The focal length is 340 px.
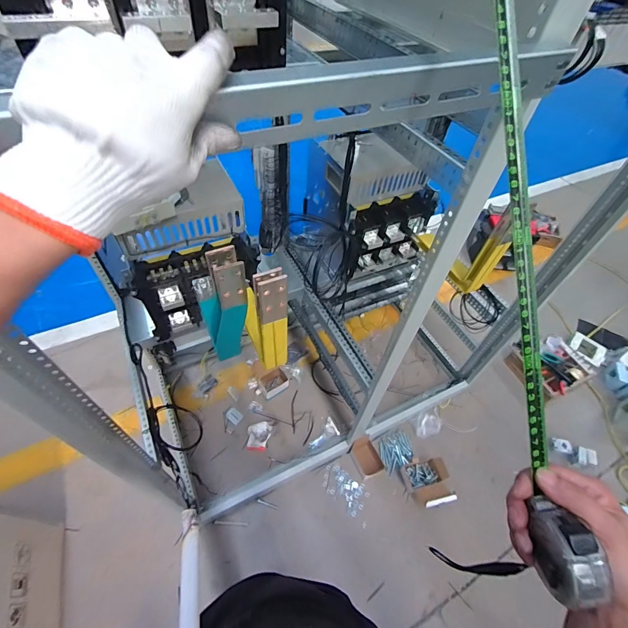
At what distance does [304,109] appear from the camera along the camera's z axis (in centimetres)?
29.0

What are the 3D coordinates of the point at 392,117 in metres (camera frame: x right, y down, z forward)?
(0.077, -0.192, 0.336)

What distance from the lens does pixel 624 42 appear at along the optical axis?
63.6 cm

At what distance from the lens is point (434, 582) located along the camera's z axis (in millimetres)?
1313

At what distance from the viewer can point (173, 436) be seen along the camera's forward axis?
146.6 cm

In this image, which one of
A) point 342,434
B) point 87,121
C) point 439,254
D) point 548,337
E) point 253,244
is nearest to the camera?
point 87,121

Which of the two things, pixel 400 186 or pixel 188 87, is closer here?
pixel 188 87

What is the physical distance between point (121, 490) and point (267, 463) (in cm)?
61.3

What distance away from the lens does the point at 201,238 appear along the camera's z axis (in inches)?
38.65

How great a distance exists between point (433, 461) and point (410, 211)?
110.7cm

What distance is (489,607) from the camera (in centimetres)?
122.3

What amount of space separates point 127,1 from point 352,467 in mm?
1606

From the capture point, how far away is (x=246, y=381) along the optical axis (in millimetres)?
1720

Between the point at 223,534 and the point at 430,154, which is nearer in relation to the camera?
the point at 430,154

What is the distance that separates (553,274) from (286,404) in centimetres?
123.9

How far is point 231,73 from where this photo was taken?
257 mm

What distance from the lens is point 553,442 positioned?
1767 millimetres

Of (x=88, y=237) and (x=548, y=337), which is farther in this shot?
(x=548, y=337)

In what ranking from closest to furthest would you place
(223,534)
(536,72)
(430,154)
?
(536,72), (430,154), (223,534)

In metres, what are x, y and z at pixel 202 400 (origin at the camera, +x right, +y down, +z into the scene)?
(-0.544, 0.419, 1.666)

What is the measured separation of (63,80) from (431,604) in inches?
68.68

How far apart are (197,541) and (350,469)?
0.674 metres

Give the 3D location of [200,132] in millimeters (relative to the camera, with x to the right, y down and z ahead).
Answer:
(-82, -130, 247)
